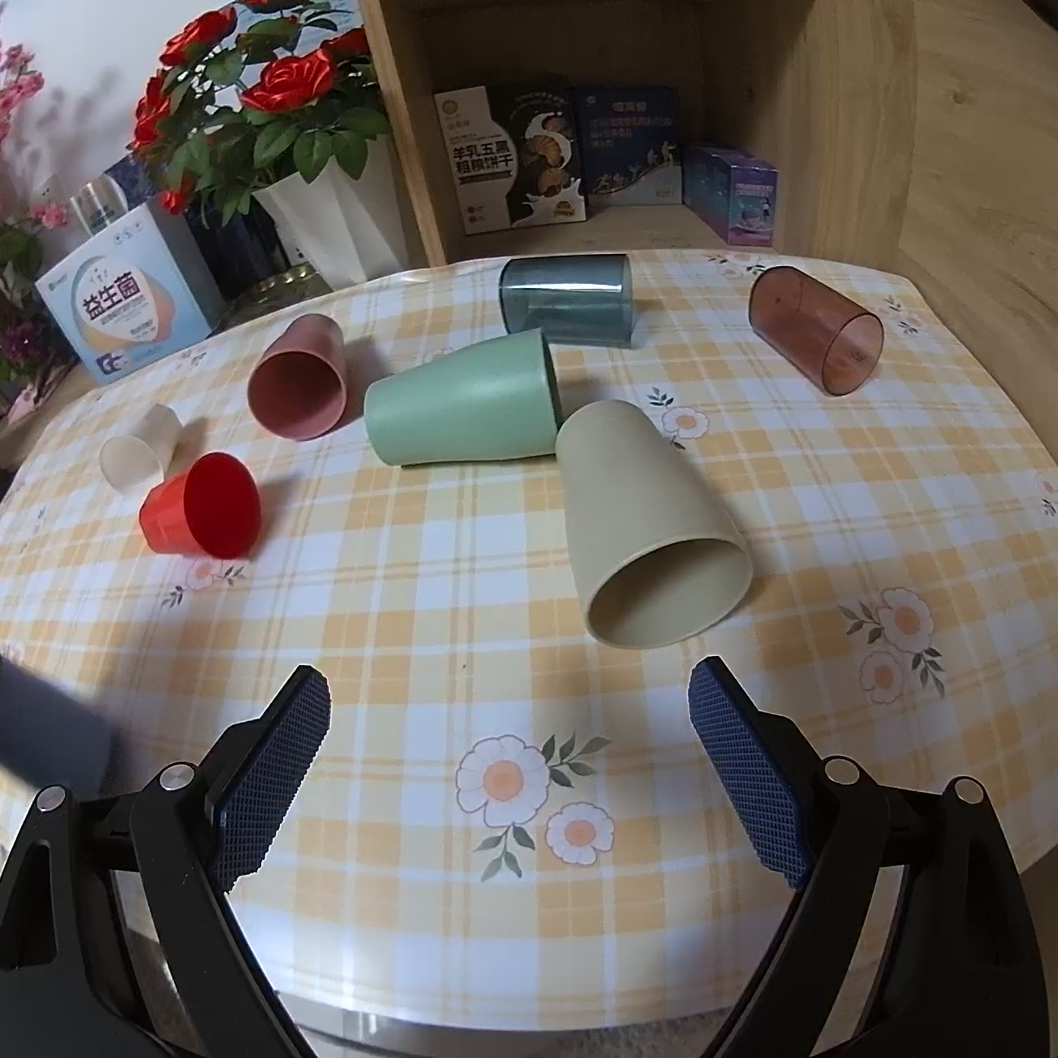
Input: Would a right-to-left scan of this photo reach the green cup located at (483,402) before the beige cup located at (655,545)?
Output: no
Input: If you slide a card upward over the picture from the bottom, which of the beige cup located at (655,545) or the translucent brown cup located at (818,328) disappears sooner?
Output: the beige cup
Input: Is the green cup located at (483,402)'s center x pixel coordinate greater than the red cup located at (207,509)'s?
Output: yes
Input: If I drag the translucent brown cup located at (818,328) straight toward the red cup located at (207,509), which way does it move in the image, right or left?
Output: left
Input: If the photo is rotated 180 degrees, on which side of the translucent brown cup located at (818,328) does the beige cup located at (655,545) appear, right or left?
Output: right
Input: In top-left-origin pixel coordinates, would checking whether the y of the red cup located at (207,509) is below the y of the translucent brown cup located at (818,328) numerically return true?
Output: no
